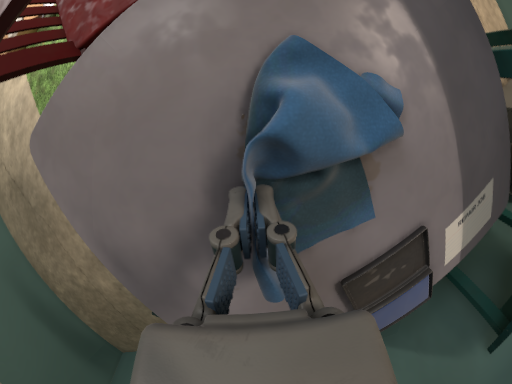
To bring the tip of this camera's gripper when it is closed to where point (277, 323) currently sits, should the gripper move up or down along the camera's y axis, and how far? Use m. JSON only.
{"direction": "down", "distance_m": 0.024}

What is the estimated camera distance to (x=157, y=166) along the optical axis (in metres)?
0.143

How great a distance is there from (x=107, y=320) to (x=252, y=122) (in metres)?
1.774

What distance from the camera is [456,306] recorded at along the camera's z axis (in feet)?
1.479

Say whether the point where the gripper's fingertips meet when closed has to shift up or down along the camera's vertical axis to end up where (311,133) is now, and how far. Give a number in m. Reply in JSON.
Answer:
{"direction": "up", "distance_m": 0.046}

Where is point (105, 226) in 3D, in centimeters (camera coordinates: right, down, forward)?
(-14.2, 3.2, 16.0)

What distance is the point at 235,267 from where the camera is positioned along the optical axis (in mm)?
105

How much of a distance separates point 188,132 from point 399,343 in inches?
36.92

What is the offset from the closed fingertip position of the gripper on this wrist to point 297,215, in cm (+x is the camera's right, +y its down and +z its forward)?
(3.4, 0.5, 2.3)

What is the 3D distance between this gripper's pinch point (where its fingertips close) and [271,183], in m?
0.025

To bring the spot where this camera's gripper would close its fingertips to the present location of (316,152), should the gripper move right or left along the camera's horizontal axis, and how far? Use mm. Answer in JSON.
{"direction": "right", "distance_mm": 38}

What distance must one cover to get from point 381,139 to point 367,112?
0.070 ft

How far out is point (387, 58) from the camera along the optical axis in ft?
0.388

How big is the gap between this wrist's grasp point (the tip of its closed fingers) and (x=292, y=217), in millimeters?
39

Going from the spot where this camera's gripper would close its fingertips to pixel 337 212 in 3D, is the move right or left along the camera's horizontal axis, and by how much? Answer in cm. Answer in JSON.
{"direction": "right", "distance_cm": 6.8}

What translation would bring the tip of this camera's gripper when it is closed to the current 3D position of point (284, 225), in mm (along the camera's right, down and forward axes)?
(16, 3, -34)

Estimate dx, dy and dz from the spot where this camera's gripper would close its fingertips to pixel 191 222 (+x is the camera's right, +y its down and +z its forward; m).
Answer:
(-0.049, 0.011, 0.024)

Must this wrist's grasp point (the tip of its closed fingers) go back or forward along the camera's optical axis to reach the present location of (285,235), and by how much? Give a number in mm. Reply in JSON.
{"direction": "back", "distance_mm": 39}

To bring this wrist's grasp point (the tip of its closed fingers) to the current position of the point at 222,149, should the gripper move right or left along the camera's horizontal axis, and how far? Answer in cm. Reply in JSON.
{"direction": "left", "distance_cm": 2.1}

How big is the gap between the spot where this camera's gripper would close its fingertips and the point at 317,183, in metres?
0.051
